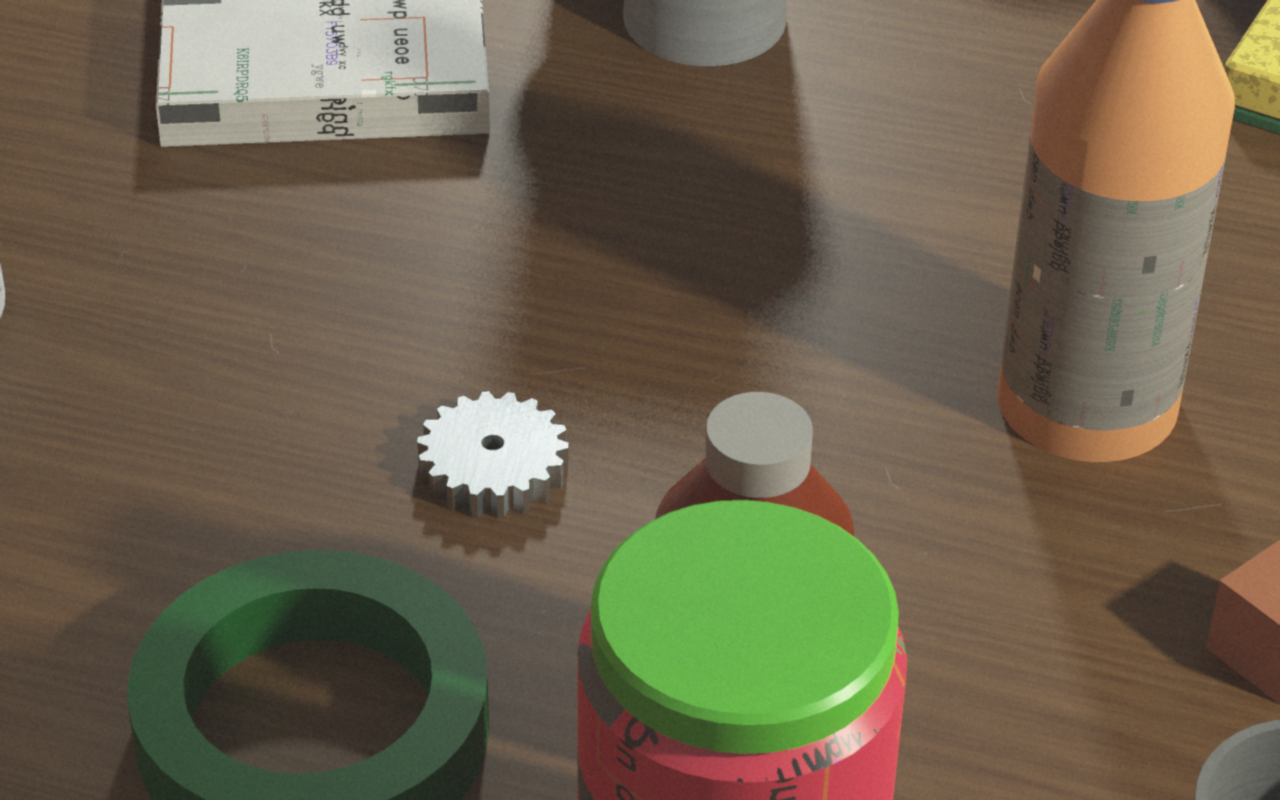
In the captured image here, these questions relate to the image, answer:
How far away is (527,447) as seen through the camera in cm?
102.6

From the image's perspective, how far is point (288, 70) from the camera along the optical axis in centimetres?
116.3

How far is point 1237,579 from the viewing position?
956 millimetres

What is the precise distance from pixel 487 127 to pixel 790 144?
0.117m

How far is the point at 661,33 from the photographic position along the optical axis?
1.200 metres

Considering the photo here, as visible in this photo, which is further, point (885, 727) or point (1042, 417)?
point (1042, 417)

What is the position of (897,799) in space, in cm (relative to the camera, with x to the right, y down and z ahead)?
(7.9, 12.2, 92.9)

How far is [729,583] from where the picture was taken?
797mm

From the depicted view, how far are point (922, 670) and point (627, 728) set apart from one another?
0.208 metres

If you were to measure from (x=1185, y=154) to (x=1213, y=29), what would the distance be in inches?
11.40

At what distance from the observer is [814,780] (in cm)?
77.9

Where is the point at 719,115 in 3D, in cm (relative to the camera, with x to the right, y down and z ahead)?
(3.1, -11.1, 118.0)

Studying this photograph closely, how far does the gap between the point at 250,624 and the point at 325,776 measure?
3.03 inches

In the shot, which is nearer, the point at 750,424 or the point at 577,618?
the point at 750,424

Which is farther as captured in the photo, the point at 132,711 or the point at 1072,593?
the point at 1072,593

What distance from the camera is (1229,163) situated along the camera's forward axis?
1163 mm

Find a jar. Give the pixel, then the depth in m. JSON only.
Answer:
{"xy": [740, 662], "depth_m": 0.777}

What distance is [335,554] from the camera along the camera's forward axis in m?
0.969
